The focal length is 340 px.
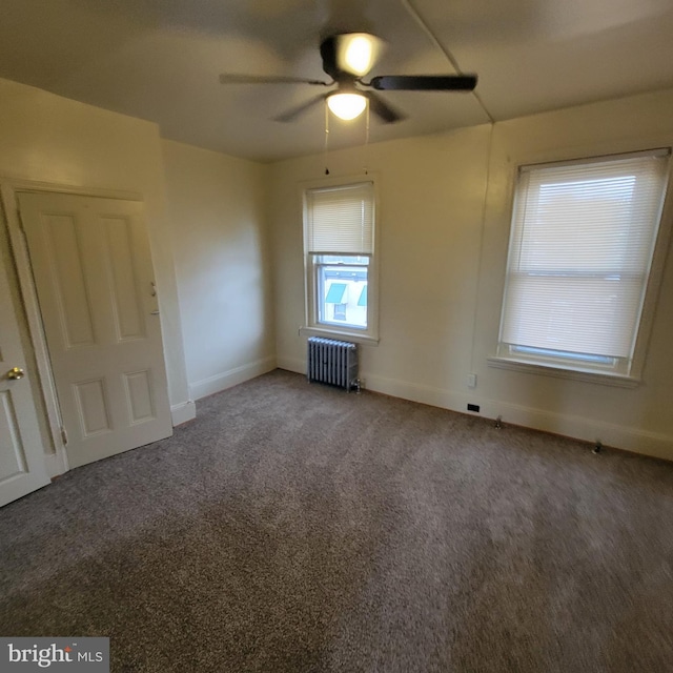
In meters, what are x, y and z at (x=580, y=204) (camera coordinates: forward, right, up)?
(2.61, 1.85, 1.00)

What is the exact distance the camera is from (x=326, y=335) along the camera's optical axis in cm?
417

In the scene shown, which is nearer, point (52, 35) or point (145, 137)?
point (52, 35)

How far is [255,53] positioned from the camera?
181 cm

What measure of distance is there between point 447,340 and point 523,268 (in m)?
0.90

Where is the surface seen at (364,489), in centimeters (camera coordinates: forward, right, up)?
(233, 19, -103)

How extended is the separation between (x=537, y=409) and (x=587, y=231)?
150 centimetres

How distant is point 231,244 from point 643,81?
3.58m

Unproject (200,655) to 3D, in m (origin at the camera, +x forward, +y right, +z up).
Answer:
(1.36, -0.54, -1.26)

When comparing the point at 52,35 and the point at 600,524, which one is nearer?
the point at 52,35

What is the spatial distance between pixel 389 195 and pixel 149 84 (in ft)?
6.90

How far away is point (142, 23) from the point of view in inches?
61.5

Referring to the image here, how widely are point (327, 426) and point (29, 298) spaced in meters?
2.38

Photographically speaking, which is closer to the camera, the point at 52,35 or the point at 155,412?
the point at 52,35

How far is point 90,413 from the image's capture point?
259 centimetres

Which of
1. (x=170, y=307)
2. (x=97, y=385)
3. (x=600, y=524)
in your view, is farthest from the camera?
(x=170, y=307)

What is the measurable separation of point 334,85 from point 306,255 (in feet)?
6.79

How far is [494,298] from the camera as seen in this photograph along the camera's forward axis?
10.0ft

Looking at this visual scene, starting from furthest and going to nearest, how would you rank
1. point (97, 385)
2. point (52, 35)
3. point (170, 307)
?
1. point (170, 307)
2. point (97, 385)
3. point (52, 35)

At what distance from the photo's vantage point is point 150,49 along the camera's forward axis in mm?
1764

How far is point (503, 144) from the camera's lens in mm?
2797

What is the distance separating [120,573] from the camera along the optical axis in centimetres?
172

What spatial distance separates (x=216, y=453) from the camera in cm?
275
